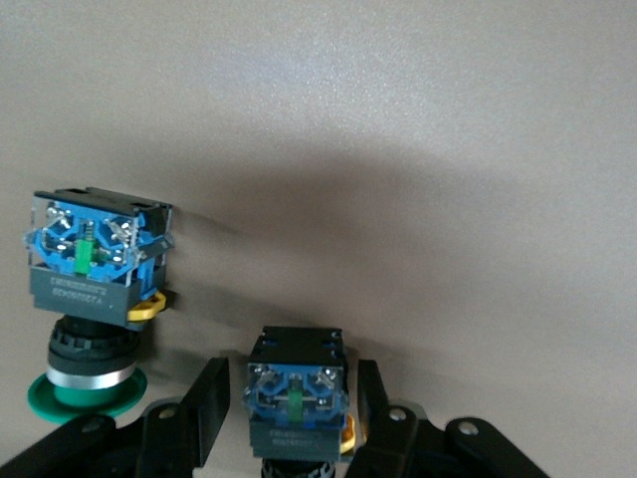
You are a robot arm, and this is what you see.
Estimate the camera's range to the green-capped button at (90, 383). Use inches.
approx. 5.1 inches
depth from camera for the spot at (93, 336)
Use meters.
approx. 0.130 meters
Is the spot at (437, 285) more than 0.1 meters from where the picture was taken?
yes
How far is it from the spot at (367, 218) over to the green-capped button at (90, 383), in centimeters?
approx. 11.2 centimeters
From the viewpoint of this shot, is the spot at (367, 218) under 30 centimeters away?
yes
